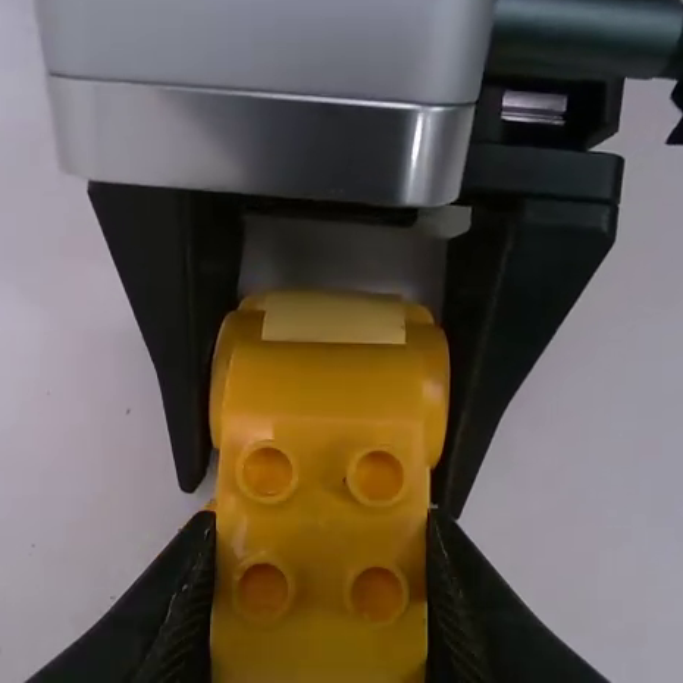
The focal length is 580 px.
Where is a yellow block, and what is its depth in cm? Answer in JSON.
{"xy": [329, 426], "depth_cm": 8.9}
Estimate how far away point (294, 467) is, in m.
0.086
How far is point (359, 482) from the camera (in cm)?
8.7
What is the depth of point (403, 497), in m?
0.086
